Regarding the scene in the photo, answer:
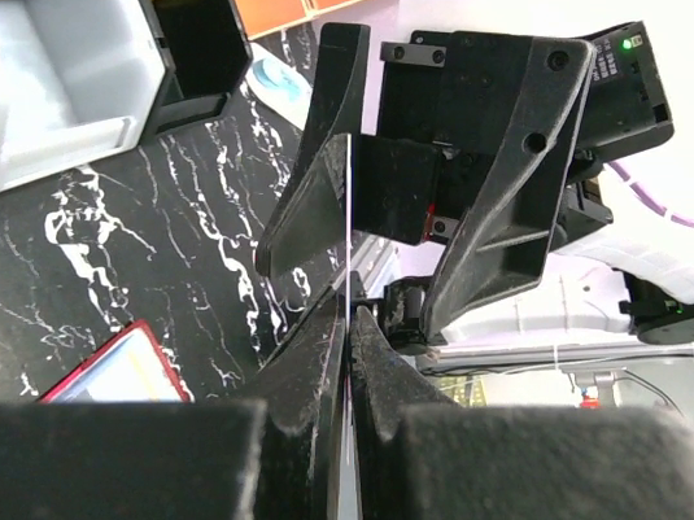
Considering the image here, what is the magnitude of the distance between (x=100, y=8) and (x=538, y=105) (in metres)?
0.27

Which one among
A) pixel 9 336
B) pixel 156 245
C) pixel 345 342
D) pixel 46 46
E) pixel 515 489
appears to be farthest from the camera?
pixel 156 245

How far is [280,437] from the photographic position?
4.2 cm

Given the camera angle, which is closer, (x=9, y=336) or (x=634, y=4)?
(x=9, y=336)

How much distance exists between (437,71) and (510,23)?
54.7 cm

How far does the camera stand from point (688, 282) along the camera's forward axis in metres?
0.42

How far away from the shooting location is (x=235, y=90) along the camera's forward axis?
1.423 feet

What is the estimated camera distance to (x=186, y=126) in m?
0.41

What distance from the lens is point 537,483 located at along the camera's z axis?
3.1cm

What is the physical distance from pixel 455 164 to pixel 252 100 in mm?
375

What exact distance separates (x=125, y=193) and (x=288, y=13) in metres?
0.26

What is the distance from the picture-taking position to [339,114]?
0.22 metres

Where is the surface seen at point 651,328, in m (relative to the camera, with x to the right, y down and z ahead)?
(0.290, 0.065, 0.479)

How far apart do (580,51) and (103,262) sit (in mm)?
317

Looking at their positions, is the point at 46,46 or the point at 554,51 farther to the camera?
the point at 46,46

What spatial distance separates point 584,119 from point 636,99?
2.6 cm

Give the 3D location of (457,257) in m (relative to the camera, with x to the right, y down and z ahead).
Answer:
(0.038, -0.001, 0.174)

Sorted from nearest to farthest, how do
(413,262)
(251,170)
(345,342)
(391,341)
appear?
(345,342)
(251,170)
(391,341)
(413,262)

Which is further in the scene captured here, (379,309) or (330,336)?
(379,309)

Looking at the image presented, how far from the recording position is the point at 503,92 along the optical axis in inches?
8.22

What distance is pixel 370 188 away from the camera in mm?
253

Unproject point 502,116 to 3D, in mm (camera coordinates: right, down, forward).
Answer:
(66, -61, 211)

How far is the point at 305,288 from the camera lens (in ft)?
2.00
